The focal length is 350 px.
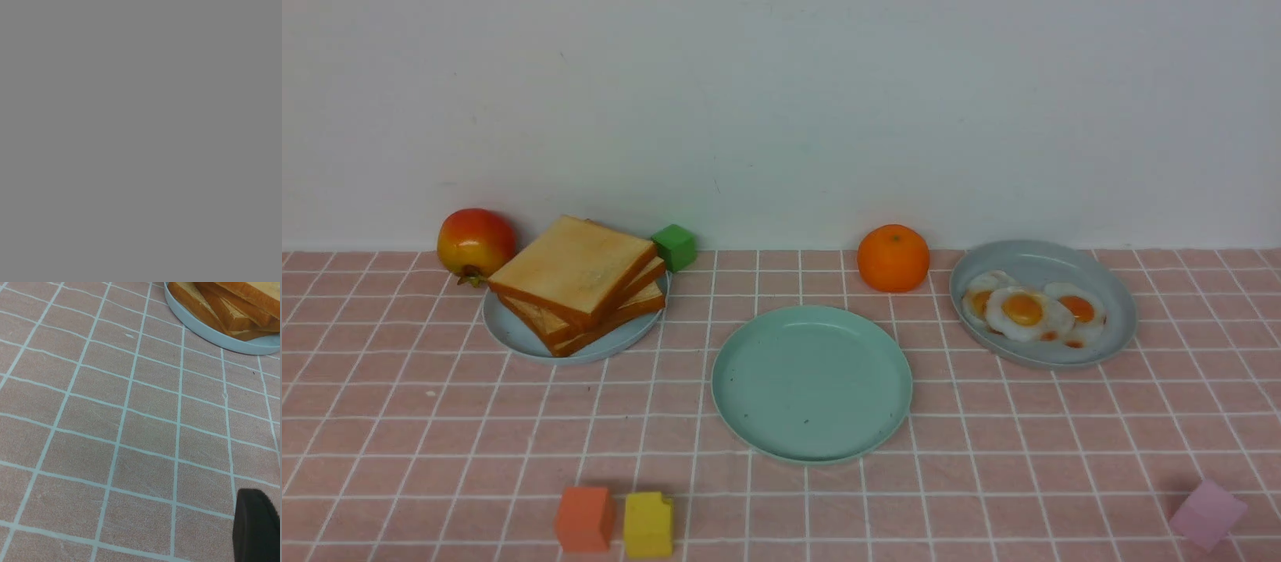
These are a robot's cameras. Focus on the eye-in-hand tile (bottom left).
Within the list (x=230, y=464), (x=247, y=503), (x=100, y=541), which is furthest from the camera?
(x=230, y=464)

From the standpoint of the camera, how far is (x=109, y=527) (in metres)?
0.221

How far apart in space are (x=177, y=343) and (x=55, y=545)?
252 millimetres

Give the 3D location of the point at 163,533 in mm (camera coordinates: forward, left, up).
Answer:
(228, -16, -72)

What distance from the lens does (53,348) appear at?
322 mm

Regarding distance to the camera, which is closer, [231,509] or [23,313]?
[231,509]

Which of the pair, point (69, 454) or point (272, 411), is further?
point (272, 411)

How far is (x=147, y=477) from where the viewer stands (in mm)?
254

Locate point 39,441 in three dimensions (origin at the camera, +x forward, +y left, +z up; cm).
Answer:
(25.1, 7.1, -1.4)

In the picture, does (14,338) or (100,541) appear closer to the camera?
(100,541)

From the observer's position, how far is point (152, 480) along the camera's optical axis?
0.832 feet

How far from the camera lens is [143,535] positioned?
0.732 ft

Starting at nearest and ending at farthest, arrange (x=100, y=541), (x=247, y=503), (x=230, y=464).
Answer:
1. (x=247, y=503)
2. (x=100, y=541)
3. (x=230, y=464)

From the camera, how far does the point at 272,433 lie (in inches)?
12.80

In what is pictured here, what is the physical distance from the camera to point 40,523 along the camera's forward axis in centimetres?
21.3

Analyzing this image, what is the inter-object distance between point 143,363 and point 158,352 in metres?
0.030

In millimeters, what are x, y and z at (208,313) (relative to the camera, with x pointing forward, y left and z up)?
(397, -78, 123)

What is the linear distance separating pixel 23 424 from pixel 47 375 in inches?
2.24

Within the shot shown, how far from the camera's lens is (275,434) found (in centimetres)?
32.5

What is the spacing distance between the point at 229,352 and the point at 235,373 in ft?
0.130

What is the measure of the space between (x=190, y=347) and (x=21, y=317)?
17.4 cm

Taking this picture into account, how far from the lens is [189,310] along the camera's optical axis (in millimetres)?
412

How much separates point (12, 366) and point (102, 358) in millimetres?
81
